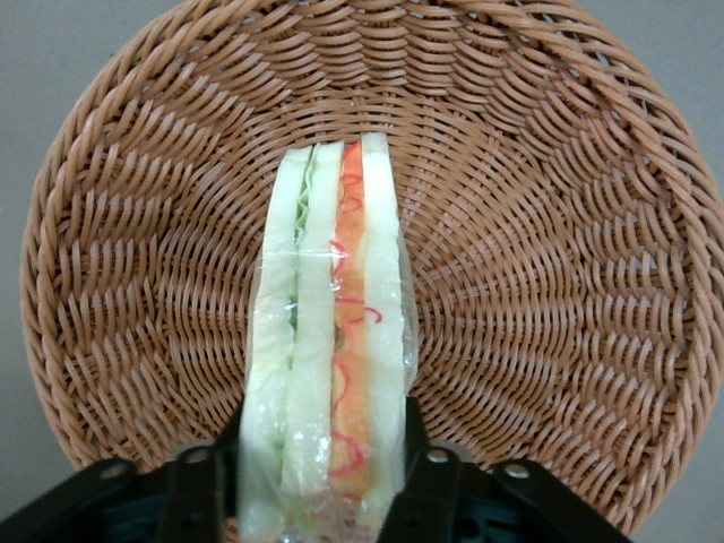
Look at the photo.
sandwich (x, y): (329, 341)
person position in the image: Can't see any person
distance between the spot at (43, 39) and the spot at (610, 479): 13.4 inches
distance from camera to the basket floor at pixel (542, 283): 8.3 inches
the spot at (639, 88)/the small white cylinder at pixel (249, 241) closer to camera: Not in frame
